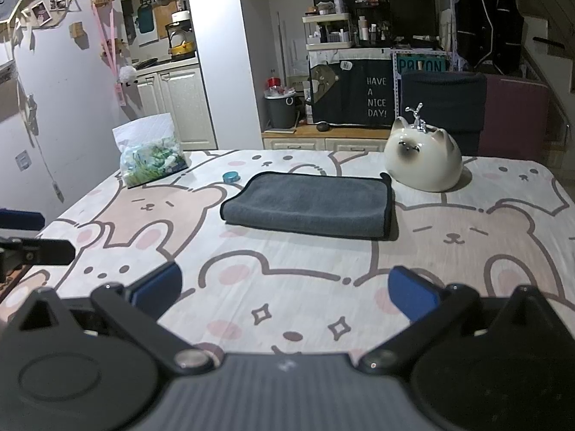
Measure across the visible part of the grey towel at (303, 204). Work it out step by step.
Real size ≈ 30.4 cm
Opposite edges: (222, 204), (392, 206)
Size in the image = √((392 - 222)² + (206 - 204)²) = 170 px
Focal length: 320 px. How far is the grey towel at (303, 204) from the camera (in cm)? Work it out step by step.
Distance from the camera = focal length × real size / size in the image = 320 × 30.4 / 170 = 57.2 cm
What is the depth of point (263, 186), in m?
0.67
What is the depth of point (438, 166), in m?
0.56
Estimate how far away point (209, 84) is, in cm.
241.2
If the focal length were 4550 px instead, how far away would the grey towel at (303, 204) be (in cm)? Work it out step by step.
Distance from the camera = focal length × real size / size in the image = 4550 × 30.4 / 170 = 813.6 cm
